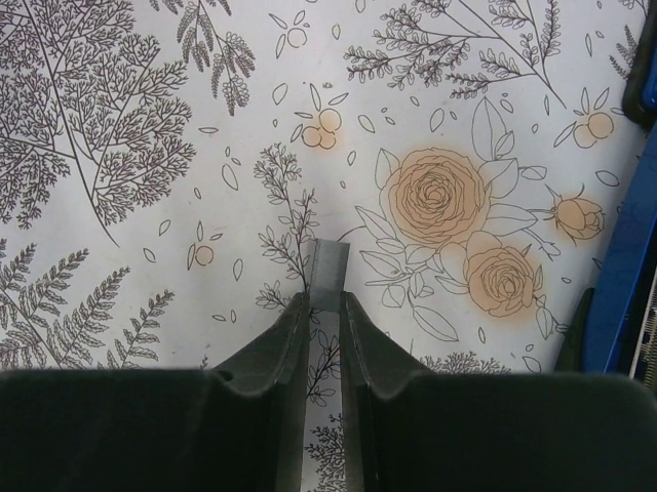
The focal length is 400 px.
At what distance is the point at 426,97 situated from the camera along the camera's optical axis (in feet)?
0.523

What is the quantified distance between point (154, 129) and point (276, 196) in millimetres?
56

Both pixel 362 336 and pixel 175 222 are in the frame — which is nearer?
pixel 362 336

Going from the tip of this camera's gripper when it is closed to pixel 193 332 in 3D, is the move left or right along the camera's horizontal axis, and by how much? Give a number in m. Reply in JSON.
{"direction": "left", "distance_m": 0.050}

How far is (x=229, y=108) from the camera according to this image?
6.27 inches

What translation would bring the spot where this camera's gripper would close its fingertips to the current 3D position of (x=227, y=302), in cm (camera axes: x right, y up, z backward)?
(-3.7, -0.1, -0.5)

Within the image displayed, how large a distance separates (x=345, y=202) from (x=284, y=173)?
26 millimetres

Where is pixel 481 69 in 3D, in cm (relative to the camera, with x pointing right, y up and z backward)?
(6.1, 7.3, -16.0)

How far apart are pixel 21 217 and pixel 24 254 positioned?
0.048 feet

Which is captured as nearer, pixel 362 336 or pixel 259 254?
pixel 362 336

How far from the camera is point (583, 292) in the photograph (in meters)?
0.154

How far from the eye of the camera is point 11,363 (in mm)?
153

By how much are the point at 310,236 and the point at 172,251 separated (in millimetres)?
54

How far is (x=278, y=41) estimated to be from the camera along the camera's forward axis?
161 millimetres

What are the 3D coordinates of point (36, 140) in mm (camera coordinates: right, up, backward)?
(-116, 44, -159)

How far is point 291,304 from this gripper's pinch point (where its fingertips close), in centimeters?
2.3

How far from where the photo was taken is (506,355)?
15.3cm

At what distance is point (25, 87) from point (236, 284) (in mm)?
117

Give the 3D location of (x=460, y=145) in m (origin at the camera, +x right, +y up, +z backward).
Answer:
(0.052, 0.041, -0.158)

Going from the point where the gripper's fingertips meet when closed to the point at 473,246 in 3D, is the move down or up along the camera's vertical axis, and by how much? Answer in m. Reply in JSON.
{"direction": "up", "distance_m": 0.021}

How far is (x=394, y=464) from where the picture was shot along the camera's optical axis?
0.049 metres

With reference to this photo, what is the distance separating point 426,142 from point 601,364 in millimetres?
98

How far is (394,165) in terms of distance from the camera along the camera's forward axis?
0.158 m

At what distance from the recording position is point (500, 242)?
0.155m
